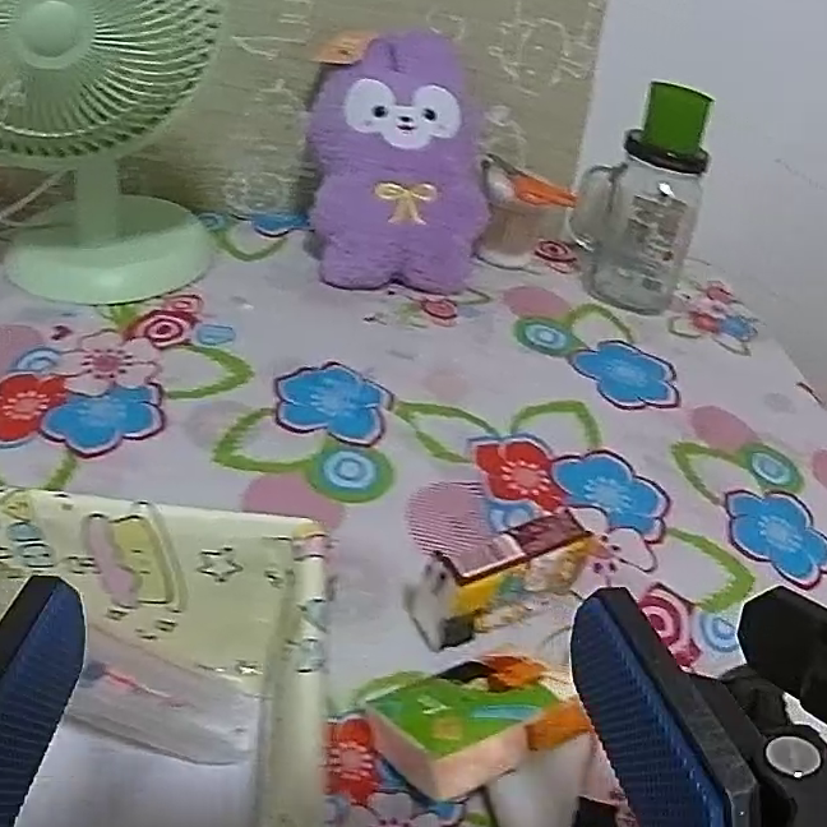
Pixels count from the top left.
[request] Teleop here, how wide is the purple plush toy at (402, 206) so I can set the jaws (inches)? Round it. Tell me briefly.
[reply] roughly 5 inches
